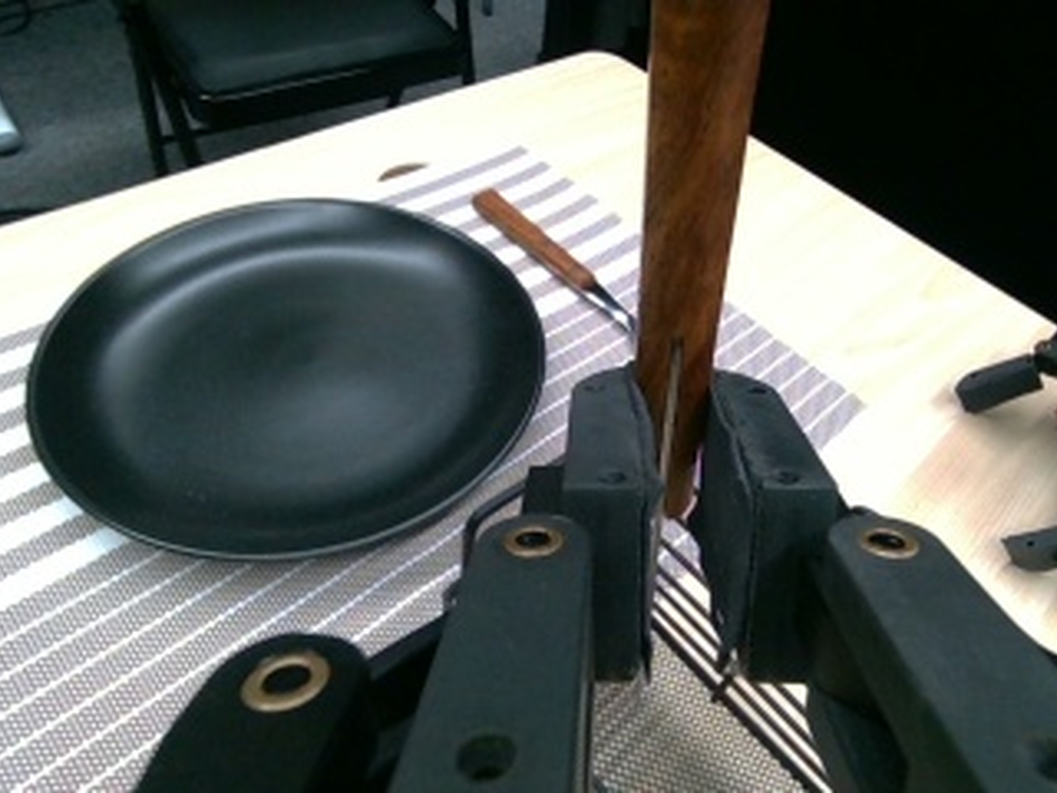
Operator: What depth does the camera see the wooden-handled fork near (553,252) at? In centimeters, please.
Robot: ~40.7 cm
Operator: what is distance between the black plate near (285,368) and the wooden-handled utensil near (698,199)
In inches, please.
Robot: ~11.7 in
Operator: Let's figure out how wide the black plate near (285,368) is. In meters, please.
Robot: ~0.207 m
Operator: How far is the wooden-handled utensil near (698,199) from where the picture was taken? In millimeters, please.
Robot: ~80 mm
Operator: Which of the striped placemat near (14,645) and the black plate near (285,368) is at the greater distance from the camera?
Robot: the black plate
